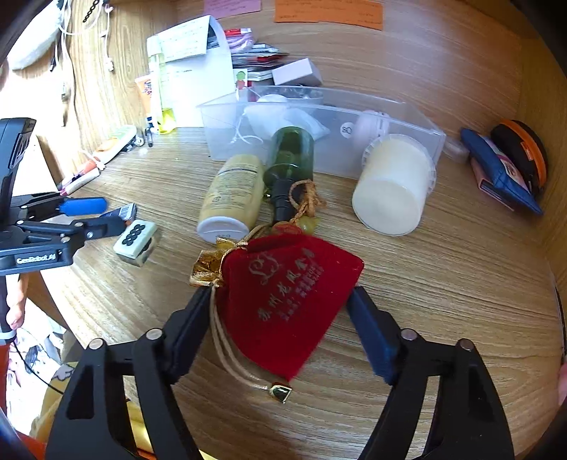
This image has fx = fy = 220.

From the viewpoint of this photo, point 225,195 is 153 millimeters away.
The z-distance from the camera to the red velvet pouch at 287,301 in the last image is 101 millimeters.
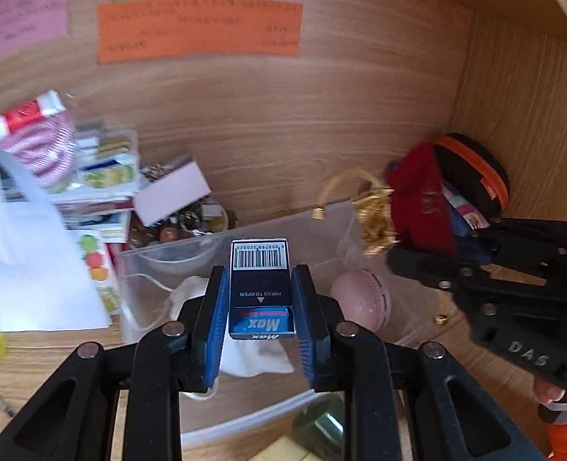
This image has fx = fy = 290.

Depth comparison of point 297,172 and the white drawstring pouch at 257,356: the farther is point 297,172.
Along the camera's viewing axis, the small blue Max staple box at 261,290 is 117 millimeters out.
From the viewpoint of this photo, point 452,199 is 363 millimeters away.
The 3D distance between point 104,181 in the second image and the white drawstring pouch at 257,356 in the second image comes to 179 millimeters.
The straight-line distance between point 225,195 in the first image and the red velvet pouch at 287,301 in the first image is 91 millimeters.
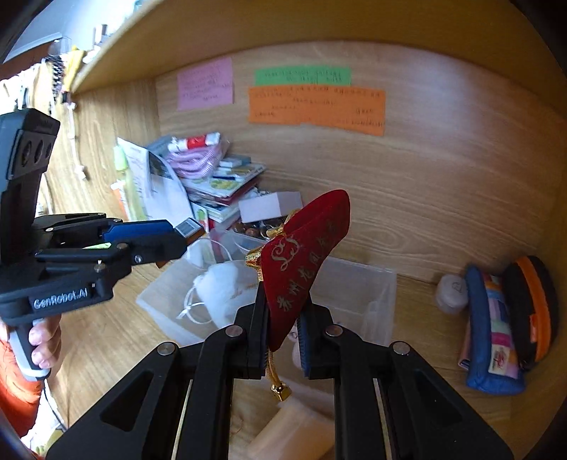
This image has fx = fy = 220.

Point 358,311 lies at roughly 272 millimeters from the camera.
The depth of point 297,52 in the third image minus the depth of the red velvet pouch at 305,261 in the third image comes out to 127 millimeters.
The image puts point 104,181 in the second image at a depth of 188 millimeters.
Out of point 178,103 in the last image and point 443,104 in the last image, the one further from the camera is point 178,103 in the last image.
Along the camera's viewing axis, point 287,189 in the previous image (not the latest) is 391 millimeters out.
